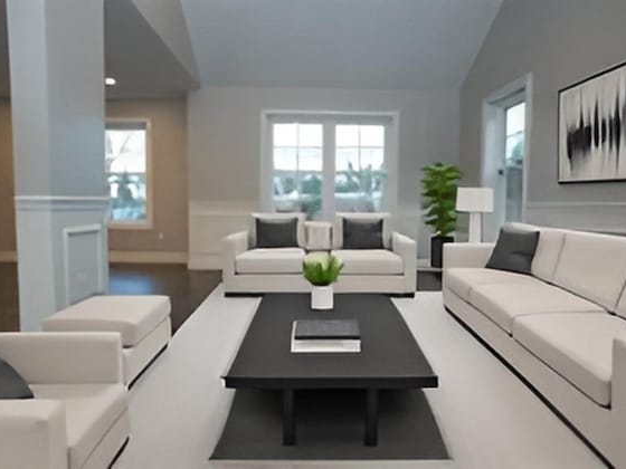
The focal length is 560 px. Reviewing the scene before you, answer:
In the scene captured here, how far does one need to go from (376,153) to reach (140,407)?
20.3ft

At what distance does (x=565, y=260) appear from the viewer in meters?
4.03

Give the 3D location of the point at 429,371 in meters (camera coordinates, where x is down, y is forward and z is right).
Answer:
(0.61, 2.45, 0.52)

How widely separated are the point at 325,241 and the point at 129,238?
4117mm

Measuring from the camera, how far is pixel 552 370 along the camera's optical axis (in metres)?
2.73

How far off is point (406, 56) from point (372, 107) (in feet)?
3.01

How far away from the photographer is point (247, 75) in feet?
25.6

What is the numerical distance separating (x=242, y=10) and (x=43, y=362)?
5565 millimetres

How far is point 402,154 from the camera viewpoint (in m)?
8.23

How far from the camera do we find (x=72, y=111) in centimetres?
377

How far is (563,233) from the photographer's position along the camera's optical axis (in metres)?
4.21

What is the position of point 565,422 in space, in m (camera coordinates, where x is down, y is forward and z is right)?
(0.91, 2.66, 1.21)

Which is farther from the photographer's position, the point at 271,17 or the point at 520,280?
the point at 271,17

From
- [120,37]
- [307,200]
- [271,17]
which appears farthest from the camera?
[307,200]

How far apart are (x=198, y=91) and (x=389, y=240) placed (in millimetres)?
3682

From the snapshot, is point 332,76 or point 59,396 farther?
point 332,76

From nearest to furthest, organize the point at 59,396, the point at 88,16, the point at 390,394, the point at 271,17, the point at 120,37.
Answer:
the point at 59,396 → the point at 390,394 → the point at 88,16 → the point at 120,37 → the point at 271,17

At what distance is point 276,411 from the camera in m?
2.76

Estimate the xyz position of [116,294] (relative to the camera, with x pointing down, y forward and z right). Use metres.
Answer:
(0.65, 6.06, -2.14)

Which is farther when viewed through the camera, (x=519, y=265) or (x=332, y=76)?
(x=332, y=76)

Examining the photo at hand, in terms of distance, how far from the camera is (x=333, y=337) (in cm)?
282

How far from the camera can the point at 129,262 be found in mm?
8799

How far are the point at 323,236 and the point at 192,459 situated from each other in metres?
4.21
